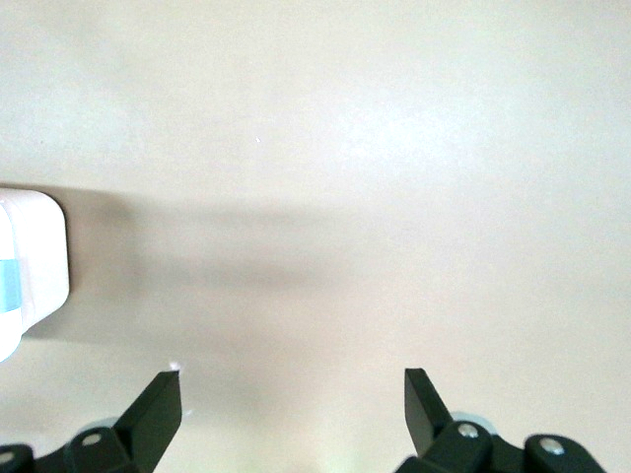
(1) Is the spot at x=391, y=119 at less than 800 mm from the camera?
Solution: Yes
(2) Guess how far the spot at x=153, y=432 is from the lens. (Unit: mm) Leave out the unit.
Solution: 128
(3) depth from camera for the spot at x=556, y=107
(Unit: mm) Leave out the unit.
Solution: 531
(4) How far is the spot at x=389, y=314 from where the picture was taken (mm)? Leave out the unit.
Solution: 599
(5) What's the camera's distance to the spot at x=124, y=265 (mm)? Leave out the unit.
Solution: 608
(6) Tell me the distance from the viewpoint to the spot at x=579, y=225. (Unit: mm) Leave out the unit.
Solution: 558
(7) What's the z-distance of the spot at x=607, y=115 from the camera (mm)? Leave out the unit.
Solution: 529
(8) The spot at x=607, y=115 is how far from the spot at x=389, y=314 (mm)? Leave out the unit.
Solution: 419
